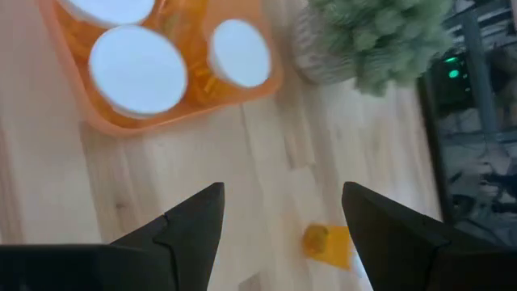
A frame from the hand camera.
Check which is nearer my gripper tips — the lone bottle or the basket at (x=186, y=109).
basket
